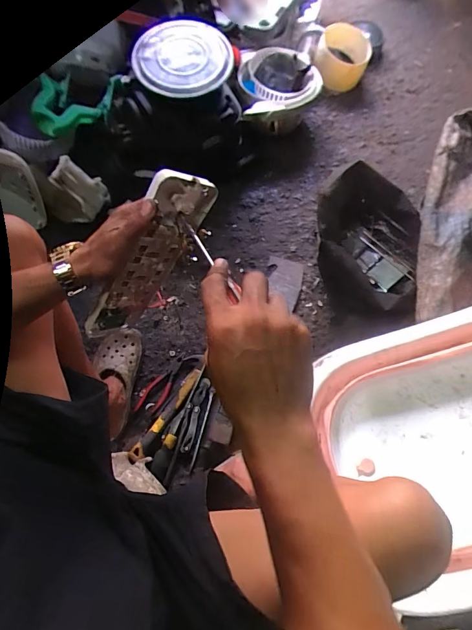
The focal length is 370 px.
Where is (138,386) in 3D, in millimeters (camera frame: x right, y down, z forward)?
(-232, 170, 887)

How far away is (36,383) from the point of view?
1.720ft

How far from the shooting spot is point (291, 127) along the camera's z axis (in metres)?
1.163

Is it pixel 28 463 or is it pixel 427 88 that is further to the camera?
pixel 427 88

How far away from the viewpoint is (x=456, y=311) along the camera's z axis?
2.574 ft

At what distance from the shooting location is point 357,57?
1.152 metres

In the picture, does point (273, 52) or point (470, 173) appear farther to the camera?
point (273, 52)

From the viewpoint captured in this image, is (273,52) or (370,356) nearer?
(370,356)

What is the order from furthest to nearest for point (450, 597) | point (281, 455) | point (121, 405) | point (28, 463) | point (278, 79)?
point (278, 79), point (121, 405), point (450, 597), point (28, 463), point (281, 455)

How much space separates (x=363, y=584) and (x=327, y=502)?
0.046 metres

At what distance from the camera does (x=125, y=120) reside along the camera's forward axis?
102.0cm

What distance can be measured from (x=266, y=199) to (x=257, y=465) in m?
0.933

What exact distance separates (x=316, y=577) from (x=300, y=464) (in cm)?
6.5

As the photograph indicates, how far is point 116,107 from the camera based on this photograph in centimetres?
100.9

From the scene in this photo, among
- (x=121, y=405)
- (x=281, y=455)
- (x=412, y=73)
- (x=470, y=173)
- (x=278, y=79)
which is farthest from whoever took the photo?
(x=412, y=73)

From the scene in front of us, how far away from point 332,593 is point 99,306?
0.396 meters

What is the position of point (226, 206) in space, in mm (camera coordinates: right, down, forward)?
(-26, -306, 1048)

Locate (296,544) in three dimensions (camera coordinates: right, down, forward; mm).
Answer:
(38, 145, 236)

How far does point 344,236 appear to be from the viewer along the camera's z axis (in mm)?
979

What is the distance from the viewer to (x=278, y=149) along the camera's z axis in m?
1.150

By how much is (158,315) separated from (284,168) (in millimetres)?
597

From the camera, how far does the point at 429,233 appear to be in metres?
0.842

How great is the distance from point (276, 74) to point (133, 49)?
389 millimetres
